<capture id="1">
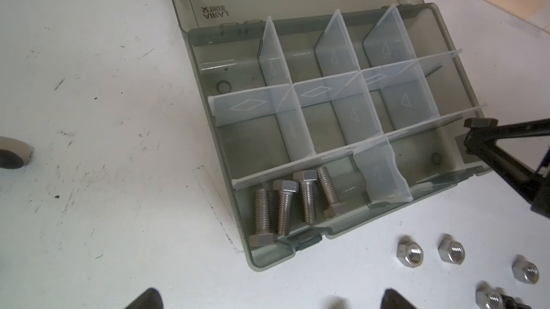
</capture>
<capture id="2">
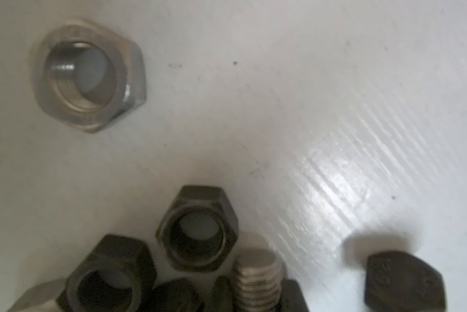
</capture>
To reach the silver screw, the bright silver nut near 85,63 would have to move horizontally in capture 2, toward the right.
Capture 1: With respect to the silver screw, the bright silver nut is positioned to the right in the frame.
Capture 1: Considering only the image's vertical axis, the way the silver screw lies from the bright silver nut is up.
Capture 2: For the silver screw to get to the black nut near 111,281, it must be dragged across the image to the left.
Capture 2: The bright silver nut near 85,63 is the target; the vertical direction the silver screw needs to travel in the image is up.
